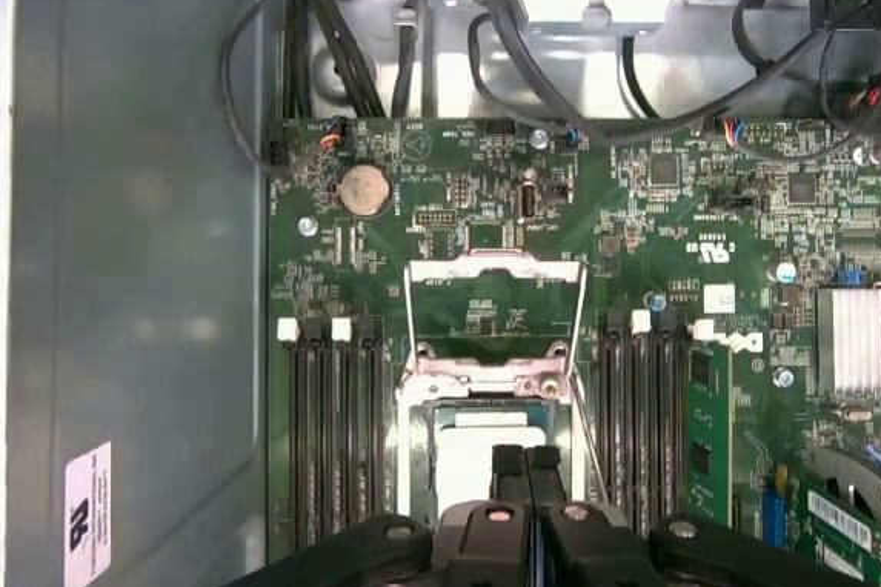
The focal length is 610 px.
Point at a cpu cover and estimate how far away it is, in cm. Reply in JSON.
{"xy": [454, 269], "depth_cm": 24.6}
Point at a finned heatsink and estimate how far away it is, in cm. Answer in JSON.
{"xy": [878, 340], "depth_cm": 24.1}
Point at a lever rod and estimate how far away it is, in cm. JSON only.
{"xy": [577, 391], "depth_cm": 24.0}
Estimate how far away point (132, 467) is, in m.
0.154
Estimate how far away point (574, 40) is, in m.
0.266
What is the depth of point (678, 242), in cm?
25.2
